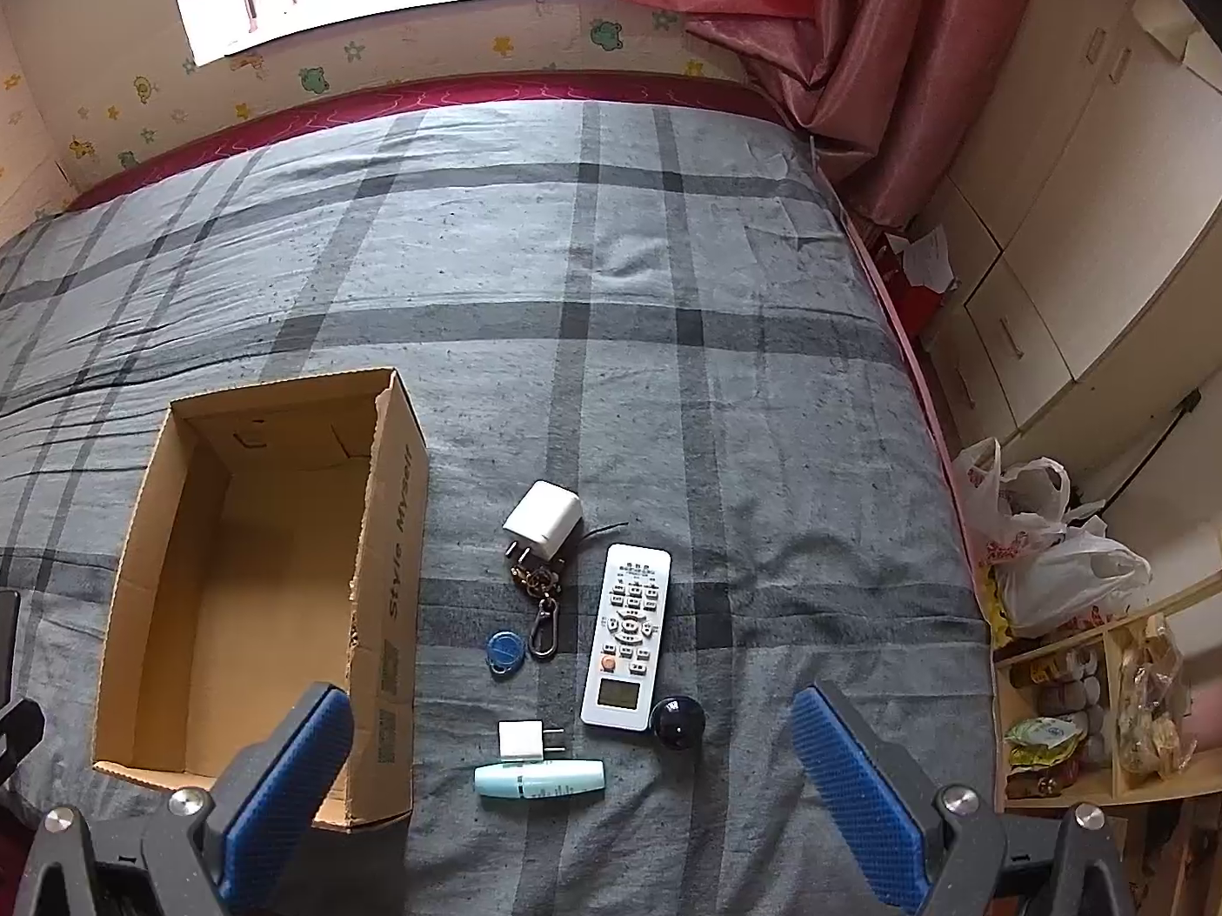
Input: Sanity check: how long is the white remote control near (617, 699) really?
Output: around 5.2 in
Input: Ignore everything else; how wide is the white remote control near (617, 699)?
Output: around 1.9 in
Input: What depth does the camera see the white remote control near (617, 699) at?
Output: around 14.2 in
Input: Can you tell me whether the pale mint tube near (510, 778) or the grey plaid bed cover near (622, 304) is closer to the camera?
Output: the pale mint tube
